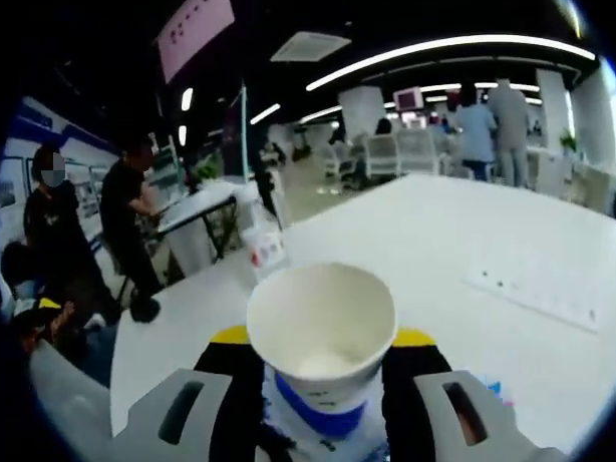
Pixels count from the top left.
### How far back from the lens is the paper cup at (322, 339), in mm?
Close to 124 millimetres.

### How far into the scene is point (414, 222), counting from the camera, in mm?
It's roughly 456 millimetres from the lens.

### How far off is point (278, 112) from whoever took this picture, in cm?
Roughly 458.3 centimetres.

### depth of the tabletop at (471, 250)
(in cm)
Close to 30.8 centimetres.

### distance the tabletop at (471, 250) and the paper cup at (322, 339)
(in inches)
Somewhere around 13.6 inches.

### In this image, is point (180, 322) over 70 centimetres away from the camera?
No.

